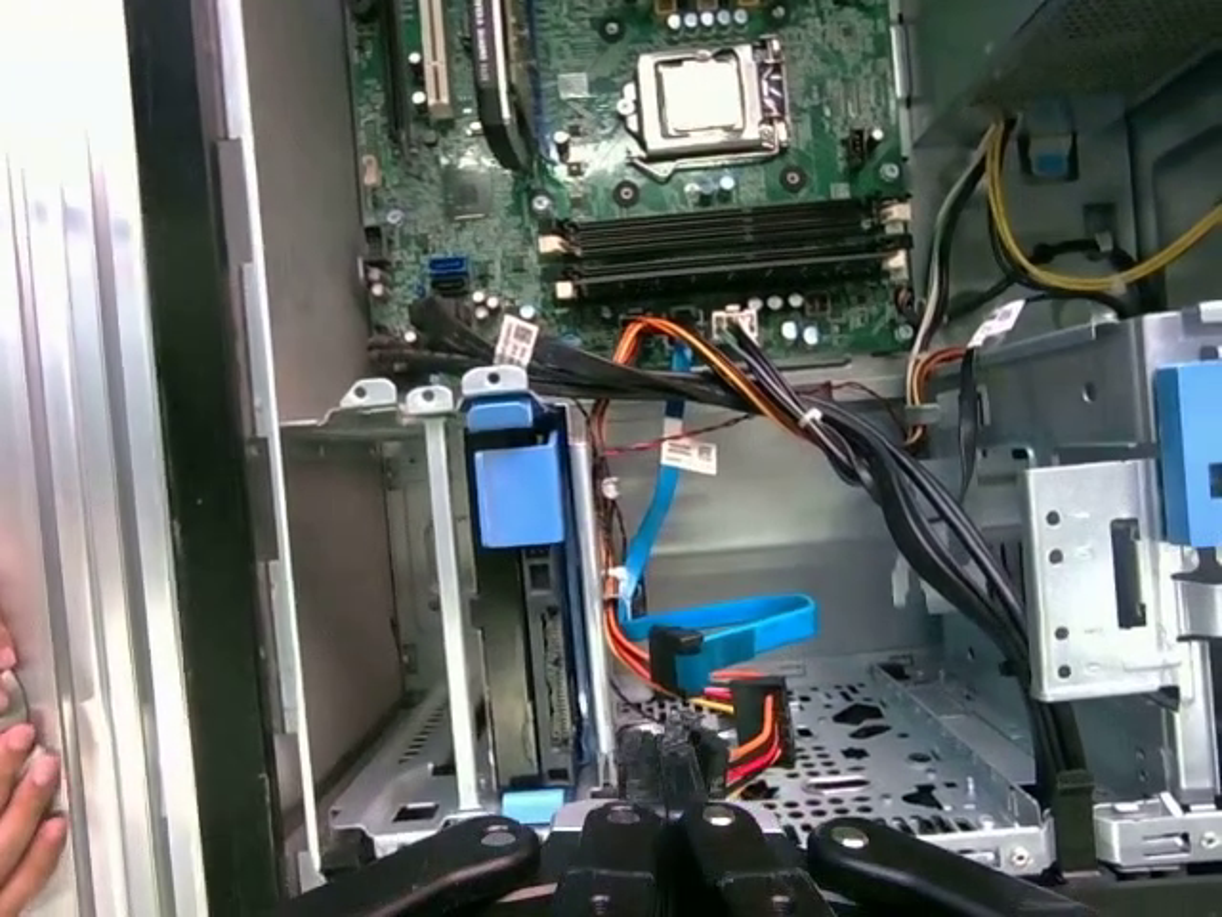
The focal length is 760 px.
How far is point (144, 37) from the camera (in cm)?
18.4
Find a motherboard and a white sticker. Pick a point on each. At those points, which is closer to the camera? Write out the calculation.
Motherboard: pixel (579, 167), depth ≈ 33.6 cm
White sticker: pixel (684, 453), depth ≈ 29.9 cm
Comparison: 29.9 < 33.6
Answer: white sticker
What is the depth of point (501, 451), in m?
0.201
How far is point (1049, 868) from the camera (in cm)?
19.0
